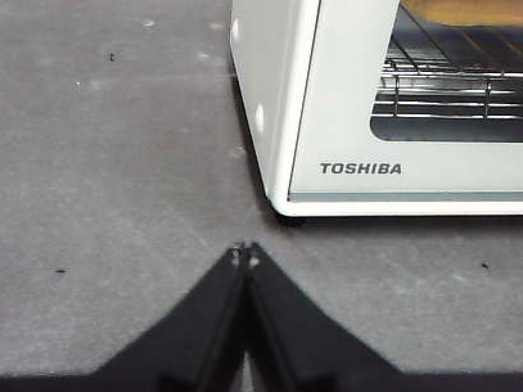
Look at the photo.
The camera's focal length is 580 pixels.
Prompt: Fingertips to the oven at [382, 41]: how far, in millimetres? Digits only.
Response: 152

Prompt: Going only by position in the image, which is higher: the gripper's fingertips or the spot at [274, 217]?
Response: the spot at [274, 217]

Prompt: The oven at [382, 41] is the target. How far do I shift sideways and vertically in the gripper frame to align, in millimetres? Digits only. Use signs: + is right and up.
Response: 56, 26

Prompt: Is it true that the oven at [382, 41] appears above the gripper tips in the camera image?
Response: yes

